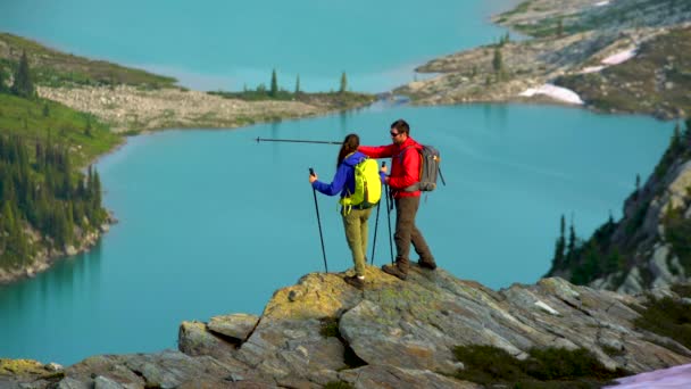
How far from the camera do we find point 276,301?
31.5 metres

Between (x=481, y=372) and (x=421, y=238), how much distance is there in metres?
6.15

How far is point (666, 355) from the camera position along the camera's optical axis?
108 ft

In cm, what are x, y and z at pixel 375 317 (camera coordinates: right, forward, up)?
(90, 3069, -367)

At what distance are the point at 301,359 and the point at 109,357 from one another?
5278 millimetres

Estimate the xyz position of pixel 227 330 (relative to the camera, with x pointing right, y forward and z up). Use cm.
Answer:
(-345, 3028, -399)

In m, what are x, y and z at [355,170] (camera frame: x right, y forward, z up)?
(0.29, 31.12, 0.74)

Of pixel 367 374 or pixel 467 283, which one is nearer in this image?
pixel 367 374

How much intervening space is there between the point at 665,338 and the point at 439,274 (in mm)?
8233

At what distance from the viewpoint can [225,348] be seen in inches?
1164

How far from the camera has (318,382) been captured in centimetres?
2719

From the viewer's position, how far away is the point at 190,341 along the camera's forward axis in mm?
29812

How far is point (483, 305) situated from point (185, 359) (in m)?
10.8

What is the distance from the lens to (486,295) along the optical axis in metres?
35.8

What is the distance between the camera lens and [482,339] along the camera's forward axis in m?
31.3

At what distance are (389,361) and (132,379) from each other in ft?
23.5

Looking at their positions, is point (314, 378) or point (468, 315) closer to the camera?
point (314, 378)

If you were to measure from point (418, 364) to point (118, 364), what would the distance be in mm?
8315

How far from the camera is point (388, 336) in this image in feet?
98.4

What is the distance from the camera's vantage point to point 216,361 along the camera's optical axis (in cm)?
2836
